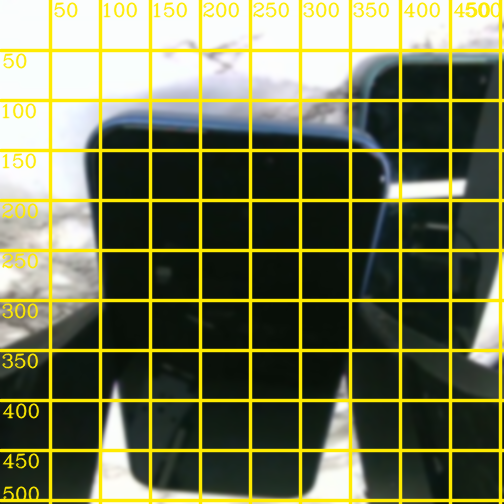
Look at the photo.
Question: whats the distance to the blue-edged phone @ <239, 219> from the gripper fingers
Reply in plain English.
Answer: I estimate 4.8cm.

